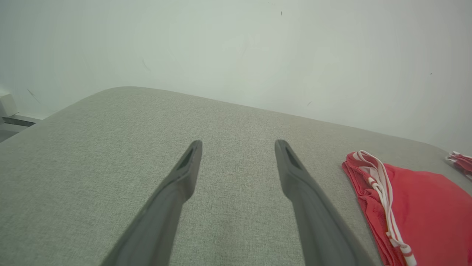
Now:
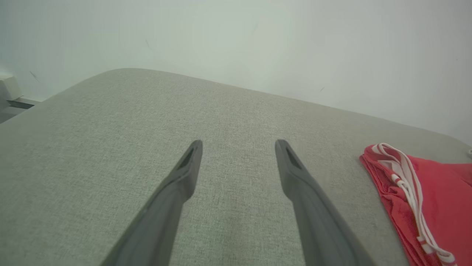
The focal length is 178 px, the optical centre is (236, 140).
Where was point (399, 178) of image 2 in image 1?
[374, 181]
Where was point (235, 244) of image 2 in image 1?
[226, 243]
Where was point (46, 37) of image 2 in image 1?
[46, 57]
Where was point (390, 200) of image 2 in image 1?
[365, 200]
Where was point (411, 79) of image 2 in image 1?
[390, 92]
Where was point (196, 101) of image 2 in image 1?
[191, 117]
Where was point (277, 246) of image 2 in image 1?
[264, 244]
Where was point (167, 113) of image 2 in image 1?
[164, 128]
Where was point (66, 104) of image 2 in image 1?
[69, 121]
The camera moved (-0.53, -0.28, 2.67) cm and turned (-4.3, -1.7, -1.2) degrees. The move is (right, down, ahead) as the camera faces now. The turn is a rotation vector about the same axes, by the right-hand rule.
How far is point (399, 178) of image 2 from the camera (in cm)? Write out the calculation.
In image 1: (374, 181)
Lens distortion: too large to triangulate
Depth ≈ 21.8 cm
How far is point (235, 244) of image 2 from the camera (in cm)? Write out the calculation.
In image 1: (226, 243)
Lens distortion: small
Corrected for the turn = (226, 243) rotated by (4.3, 1.7, 1.2) degrees = (230, 226)
Disparity in y = 226 - 244 = -18 px
Pixels from centre = 226 - 140 = 86 px
Depth = (focal length * move down - pixels from centre * move ahead) / disparity = (178 * (-0.28) - 86 * 2.67) / (-18) = (-49.84 - 229.62) / (-18) = -279.46 / (-18) = 15.5 cm
